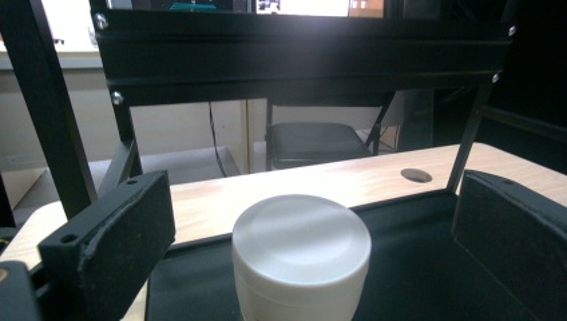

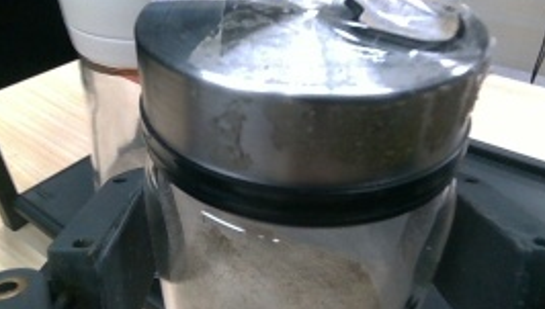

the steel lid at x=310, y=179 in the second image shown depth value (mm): 56
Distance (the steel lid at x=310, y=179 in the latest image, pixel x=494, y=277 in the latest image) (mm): 43
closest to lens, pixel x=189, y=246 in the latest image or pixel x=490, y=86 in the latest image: pixel x=189, y=246 in the latest image
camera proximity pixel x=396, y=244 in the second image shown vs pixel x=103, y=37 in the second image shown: pixel x=396, y=244 in the second image shown
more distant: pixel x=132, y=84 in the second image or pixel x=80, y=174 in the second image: pixel x=80, y=174 in the second image
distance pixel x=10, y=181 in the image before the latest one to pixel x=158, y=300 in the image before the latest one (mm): 1656
